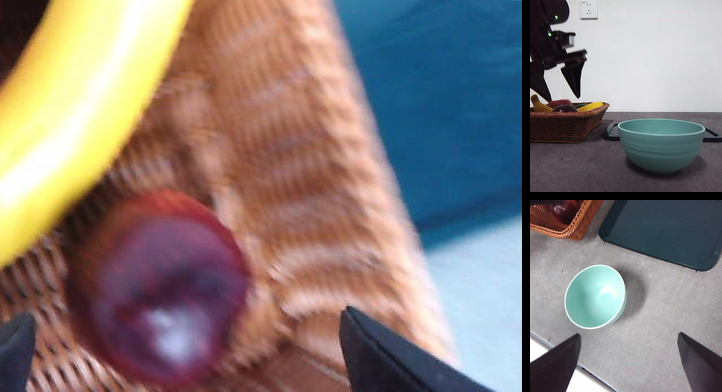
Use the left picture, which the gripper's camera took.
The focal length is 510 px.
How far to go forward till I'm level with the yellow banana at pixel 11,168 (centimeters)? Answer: 4.7 cm along the approach axis.
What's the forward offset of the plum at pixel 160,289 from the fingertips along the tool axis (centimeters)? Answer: About 2.3 cm, forward only.
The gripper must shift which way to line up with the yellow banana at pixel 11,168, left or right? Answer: Left!
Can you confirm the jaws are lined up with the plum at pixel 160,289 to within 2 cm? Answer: Yes
